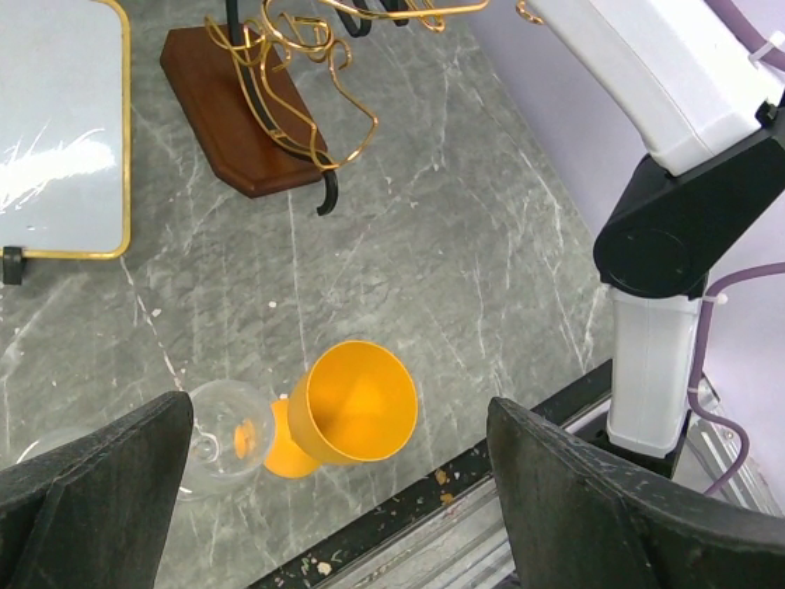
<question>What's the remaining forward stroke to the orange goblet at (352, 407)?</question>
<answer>17.0 centimeters</answer>
